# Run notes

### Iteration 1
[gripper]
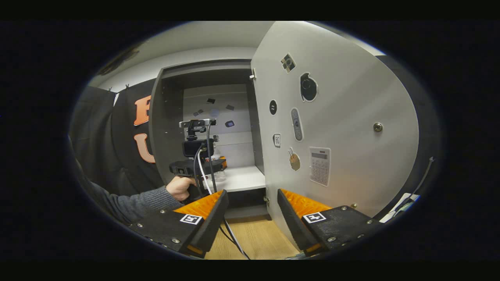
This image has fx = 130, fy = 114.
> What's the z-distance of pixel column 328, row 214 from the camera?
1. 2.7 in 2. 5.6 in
1
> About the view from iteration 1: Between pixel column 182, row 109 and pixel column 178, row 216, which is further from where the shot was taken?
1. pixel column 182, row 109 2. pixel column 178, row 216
1
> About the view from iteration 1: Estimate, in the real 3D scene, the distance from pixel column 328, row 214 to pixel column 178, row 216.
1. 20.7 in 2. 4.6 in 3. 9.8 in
2

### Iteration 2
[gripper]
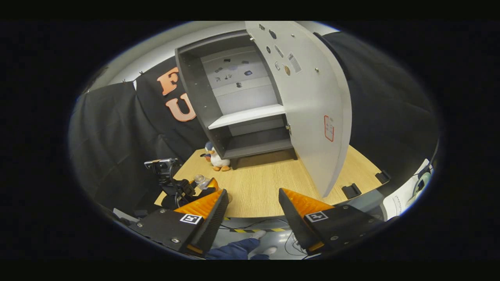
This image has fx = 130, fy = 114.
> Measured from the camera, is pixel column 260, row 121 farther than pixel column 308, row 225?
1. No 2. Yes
2
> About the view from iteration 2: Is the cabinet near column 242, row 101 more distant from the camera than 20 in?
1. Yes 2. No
1
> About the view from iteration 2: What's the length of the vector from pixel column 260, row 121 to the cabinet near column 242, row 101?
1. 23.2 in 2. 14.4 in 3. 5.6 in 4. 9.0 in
4

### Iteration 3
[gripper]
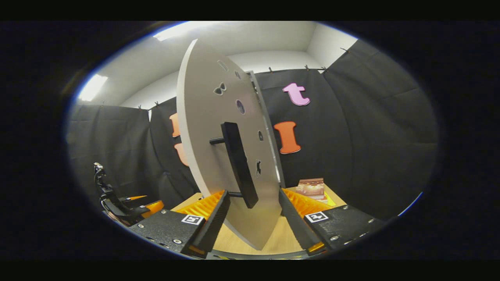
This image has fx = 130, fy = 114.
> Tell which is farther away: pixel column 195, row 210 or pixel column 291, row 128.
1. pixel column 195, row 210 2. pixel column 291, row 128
2
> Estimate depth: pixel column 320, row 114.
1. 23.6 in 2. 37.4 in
2
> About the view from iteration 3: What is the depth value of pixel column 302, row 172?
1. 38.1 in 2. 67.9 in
1
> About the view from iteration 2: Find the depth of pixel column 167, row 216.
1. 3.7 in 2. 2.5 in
2
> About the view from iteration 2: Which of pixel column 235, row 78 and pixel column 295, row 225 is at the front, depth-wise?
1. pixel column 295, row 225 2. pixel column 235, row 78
1
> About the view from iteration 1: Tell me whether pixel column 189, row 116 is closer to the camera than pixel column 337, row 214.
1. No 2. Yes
1
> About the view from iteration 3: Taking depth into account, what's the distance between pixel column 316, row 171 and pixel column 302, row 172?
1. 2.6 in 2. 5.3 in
2
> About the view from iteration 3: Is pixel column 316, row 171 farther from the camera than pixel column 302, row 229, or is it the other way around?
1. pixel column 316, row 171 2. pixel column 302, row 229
1
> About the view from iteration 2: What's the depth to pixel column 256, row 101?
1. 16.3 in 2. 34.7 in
2
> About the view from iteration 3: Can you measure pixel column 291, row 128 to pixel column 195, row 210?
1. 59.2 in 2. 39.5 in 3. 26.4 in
2
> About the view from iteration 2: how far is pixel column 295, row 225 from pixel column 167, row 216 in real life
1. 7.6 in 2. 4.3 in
2
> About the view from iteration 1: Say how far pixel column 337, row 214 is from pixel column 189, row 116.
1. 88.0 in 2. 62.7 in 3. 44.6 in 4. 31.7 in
4
